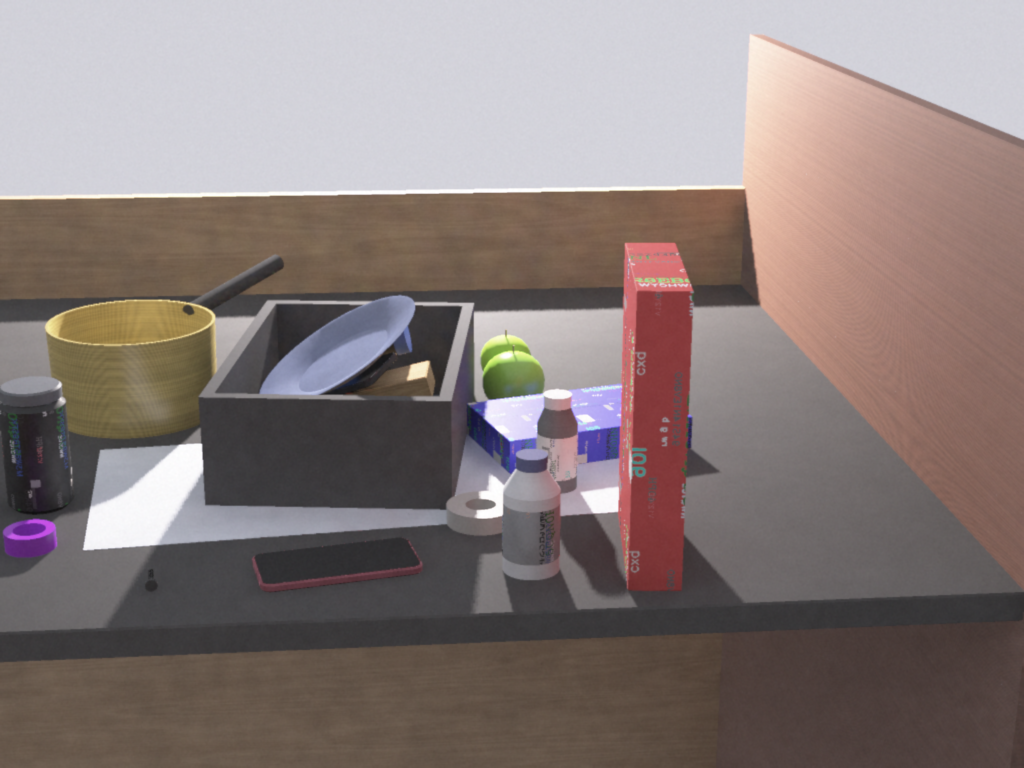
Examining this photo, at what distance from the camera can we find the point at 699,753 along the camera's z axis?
278.9 cm

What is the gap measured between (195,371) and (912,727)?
0.926 meters

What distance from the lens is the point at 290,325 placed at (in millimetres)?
1953

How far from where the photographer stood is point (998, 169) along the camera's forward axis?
1.482 m

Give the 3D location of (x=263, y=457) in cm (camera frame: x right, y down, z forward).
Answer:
(-25.8, 7.6, 161.5)

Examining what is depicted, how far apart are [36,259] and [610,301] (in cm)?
88.9

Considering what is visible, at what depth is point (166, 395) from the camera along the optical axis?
182.7cm

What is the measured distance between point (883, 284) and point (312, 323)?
2.289 feet

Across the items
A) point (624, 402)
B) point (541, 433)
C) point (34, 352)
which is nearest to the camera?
point (624, 402)

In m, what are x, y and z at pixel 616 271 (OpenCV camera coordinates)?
(0.167, -0.180, 2.495)

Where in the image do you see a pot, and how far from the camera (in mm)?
(140, 372), 1804 mm

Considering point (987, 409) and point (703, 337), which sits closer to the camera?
point (987, 409)

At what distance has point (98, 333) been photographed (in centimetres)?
196.5

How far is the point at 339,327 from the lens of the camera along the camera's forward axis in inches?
70.98

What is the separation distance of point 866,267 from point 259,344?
28.91 inches

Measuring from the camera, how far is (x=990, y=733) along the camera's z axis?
153.7cm

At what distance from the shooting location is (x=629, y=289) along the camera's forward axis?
4.781 ft
